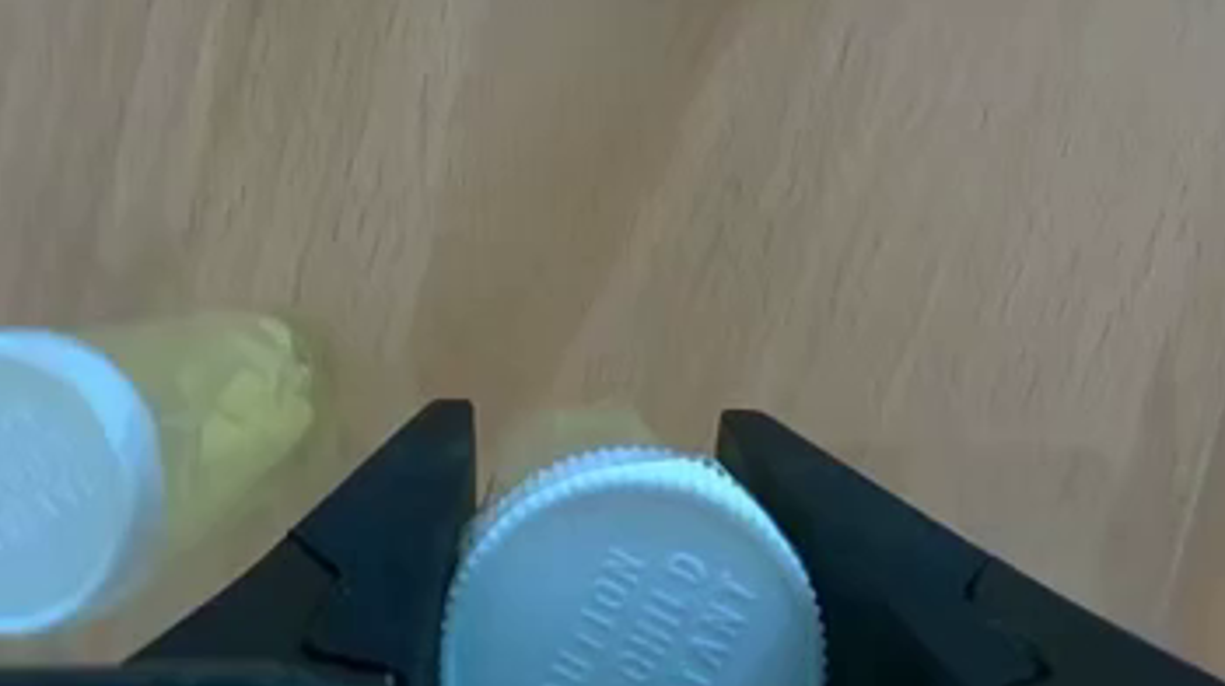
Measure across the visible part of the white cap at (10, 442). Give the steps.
Real span ≈ 2.6 cm
Opposite edges: (10, 330), (10, 631)
Span in the image = 631 - 330 = 301 px
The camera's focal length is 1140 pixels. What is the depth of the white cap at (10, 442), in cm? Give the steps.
Distance from the camera = focal length × real span / span in the image = 1140 × 2.6 / 301 = 9.8 cm
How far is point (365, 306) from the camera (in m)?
0.153
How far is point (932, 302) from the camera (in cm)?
14.4
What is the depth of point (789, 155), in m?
0.144
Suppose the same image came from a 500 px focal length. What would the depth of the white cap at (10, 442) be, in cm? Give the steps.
Distance from the camera = focal length × real span / span in the image = 500 × 2.6 / 301 = 4.3 cm
